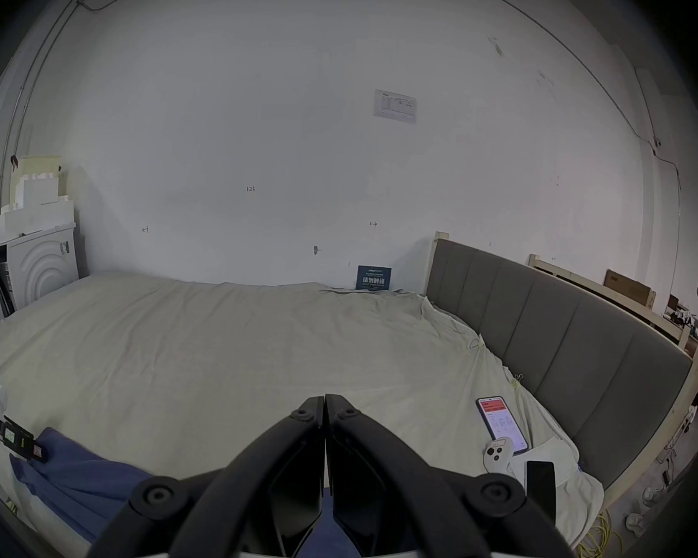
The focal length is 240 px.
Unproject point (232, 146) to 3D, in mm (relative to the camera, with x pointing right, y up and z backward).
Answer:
(-546, 656, -948)

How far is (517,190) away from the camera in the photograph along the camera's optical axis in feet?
3.911

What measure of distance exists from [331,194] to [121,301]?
3.443 feet

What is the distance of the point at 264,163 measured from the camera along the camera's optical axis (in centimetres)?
99.8

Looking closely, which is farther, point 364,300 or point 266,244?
point 266,244

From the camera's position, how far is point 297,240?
44.29 inches

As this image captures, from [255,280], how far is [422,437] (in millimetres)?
1037

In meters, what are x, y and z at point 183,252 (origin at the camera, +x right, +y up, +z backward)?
(-0.866, 0.157, -1.047)

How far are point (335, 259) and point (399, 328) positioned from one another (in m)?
0.538

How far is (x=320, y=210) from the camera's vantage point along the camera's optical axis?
3.610ft

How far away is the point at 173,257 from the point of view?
3.427ft

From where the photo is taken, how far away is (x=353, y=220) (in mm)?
1137

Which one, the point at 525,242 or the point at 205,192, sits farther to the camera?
the point at 525,242

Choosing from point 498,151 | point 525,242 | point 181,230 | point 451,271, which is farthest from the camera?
point 525,242

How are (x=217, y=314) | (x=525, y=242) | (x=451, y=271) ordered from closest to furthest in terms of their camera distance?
(x=217, y=314) < (x=451, y=271) < (x=525, y=242)

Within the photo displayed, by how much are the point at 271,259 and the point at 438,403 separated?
0.969 metres

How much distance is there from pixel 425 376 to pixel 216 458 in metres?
0.483

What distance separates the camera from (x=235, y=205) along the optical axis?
1.033m

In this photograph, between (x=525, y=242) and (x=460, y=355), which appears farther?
(x=525, y=242)

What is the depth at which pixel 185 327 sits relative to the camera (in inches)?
23.69

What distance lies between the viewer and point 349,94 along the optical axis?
3.116ft

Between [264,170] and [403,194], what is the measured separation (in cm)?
68.8

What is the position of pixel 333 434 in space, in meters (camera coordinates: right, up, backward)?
(-0.005, -0.058, -0.076)
